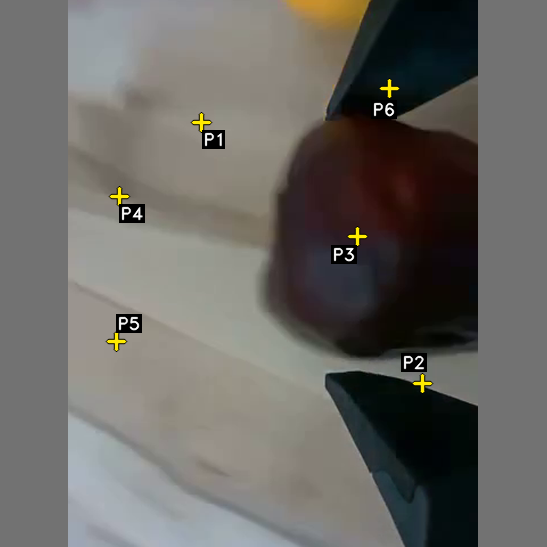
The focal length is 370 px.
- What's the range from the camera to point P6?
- 88 mm
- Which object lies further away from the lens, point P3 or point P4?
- point P4
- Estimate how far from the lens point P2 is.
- 123 mm
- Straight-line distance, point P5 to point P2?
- 128 mm
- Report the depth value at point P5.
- 164 mm
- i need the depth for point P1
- 164 mm
